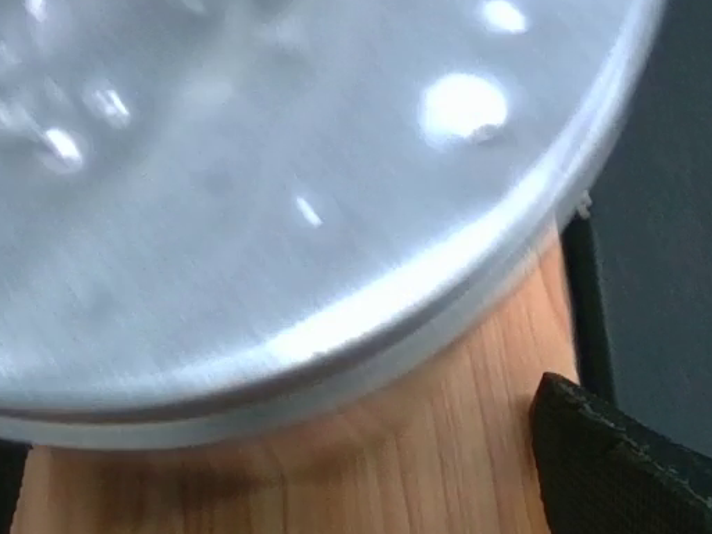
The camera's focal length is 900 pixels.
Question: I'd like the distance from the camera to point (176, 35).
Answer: Point (176, 35) sits about 2.6 inches away.

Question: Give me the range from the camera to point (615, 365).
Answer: Maybe 6.2 inches.

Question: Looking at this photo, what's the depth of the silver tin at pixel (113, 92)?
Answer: Its depth is about 2.6 inches.

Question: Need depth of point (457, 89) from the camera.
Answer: Somewhere near 2.6 inches.

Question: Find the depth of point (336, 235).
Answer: I'd estimate 2.5 inches.

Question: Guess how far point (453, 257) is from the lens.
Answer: It's 2.5 inches away.

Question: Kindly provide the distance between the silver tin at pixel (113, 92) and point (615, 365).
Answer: I'd say 4.5 inches.

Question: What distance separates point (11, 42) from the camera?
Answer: Maybe 2.6 inches.

